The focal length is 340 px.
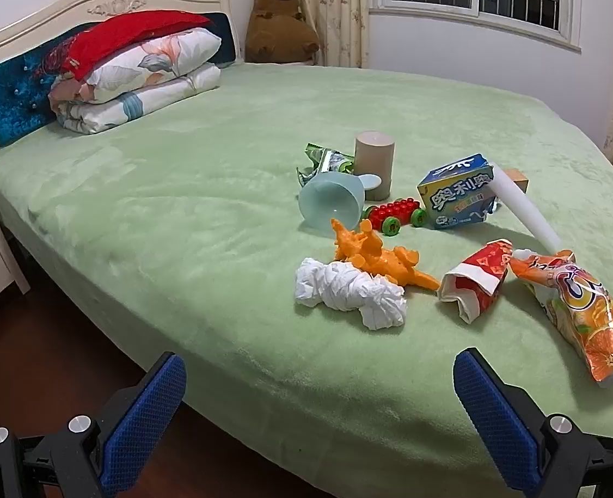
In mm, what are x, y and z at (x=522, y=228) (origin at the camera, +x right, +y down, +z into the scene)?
(250, -26, 331)

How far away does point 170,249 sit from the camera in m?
0.340

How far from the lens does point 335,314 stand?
0.251 meters

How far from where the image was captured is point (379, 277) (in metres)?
0.240

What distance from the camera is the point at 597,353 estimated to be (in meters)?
0.148

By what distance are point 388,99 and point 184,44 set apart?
2.731ft

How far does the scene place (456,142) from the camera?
23.65 inches

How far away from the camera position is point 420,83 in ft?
4.143

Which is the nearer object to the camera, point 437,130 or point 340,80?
point 437,130

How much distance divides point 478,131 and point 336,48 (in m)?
1.933

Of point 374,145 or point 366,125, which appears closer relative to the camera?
point 374,145

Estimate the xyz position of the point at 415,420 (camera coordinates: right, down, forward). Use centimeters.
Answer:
(7.1, 11.4, 19.3)

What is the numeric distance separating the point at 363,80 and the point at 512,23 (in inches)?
58.14

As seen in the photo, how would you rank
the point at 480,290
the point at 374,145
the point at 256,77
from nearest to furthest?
the point at 480,290 → the point at 374,145 → the point at 256,77

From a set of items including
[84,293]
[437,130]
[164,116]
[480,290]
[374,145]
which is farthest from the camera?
[164,116]

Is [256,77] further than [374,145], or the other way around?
[256,77]

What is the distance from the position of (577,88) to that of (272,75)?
6.485ft

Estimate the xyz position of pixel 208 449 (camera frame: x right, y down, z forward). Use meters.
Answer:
(-0.218, 0.432, 0.614)

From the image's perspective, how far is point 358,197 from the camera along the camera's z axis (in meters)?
0.309

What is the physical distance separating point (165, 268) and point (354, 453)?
0.824 feet

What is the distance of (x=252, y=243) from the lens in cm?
33.1

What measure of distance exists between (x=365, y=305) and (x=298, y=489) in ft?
1.746

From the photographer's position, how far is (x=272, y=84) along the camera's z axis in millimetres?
1258
